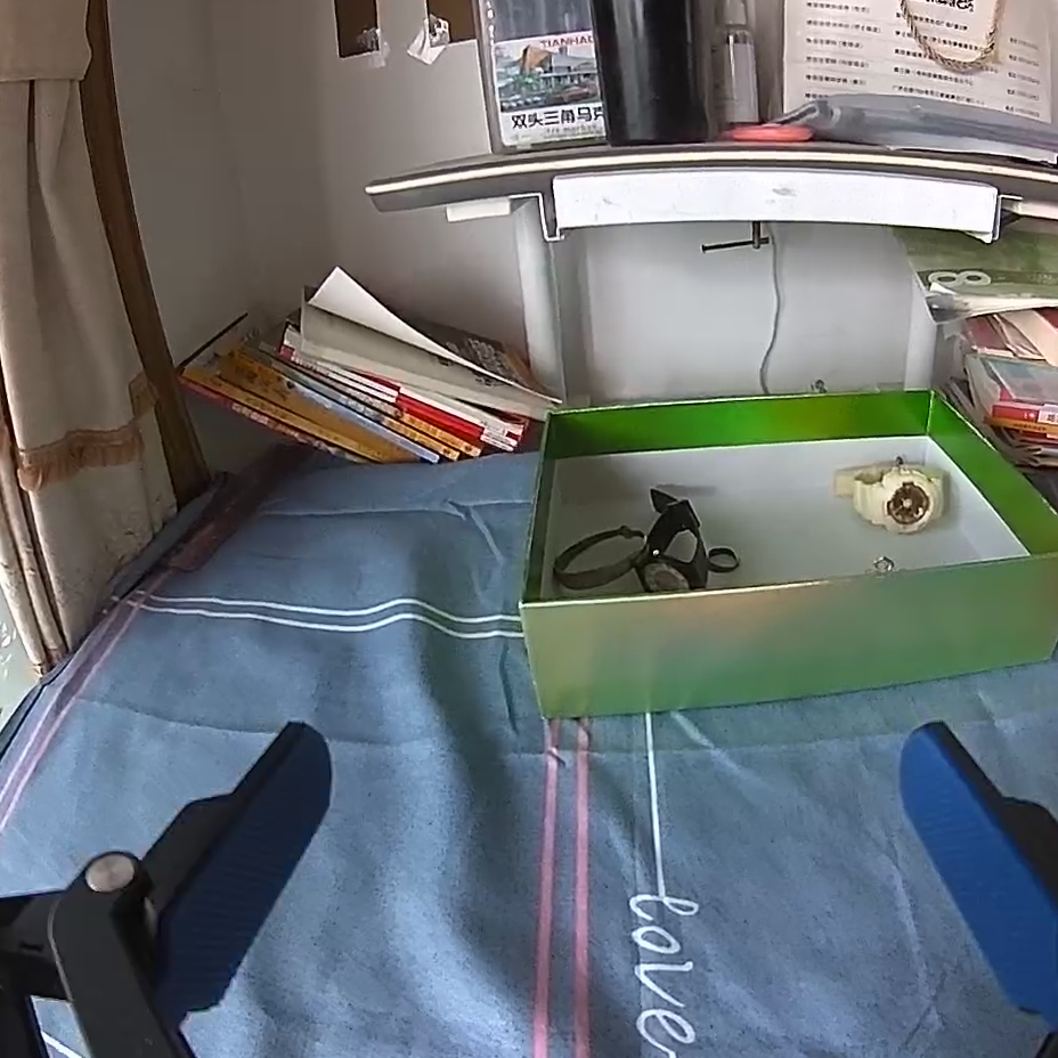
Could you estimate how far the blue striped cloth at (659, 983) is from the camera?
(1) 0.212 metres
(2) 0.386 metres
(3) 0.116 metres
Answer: 1
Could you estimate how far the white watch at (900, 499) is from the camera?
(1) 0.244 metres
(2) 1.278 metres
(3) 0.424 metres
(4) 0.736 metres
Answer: 3
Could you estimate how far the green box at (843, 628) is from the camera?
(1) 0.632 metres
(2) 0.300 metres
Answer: 2
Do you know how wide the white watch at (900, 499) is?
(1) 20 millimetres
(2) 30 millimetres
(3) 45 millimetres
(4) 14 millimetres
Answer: 3
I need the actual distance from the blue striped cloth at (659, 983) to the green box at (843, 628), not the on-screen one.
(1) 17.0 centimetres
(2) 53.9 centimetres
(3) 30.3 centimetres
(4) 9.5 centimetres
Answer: 1
